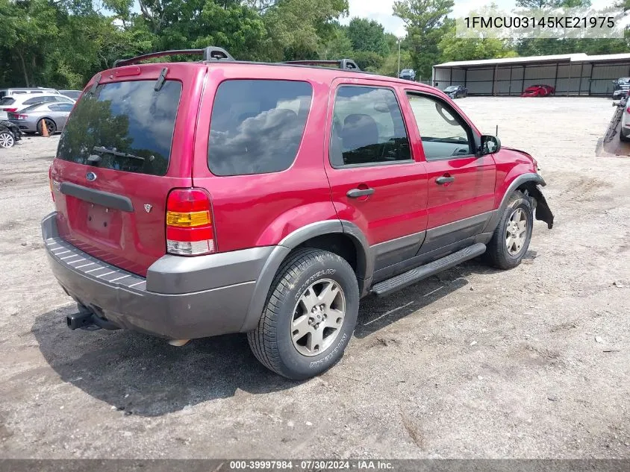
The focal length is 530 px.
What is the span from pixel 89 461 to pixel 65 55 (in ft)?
120

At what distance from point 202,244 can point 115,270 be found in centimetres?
70

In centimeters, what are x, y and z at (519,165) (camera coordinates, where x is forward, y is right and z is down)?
(525, 204, -71)

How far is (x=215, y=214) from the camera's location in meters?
2.80

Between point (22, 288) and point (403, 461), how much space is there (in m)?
4.06

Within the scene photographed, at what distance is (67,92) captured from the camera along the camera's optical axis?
2507cm

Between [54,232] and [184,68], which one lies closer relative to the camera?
[184,68]

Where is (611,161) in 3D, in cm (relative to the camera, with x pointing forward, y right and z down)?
(1211, 684, -172)

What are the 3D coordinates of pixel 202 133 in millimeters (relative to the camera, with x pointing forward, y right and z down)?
(2821, -603, -549)

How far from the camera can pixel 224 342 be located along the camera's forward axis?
3958 mm

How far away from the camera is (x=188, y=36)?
3507 centimetres

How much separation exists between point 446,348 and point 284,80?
7.29ft

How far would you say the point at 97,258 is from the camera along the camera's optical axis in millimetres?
3296

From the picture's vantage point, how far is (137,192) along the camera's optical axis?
291cm

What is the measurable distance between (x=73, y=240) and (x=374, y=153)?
2154mm

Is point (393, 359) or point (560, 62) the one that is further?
point (560, 62)

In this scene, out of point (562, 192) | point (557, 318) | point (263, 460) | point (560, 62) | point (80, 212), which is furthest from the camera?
point (560, 62)

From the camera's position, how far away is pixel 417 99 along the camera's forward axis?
4.29 m

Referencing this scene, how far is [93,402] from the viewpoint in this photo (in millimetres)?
3210

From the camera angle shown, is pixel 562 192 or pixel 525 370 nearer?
pixel 525 370

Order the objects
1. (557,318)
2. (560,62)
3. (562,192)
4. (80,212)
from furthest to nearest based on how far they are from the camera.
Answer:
(560,62) → (562,192) → (557,318) → (80,212)

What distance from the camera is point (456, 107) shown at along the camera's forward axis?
15.2 feet

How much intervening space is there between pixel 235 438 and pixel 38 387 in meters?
1.43
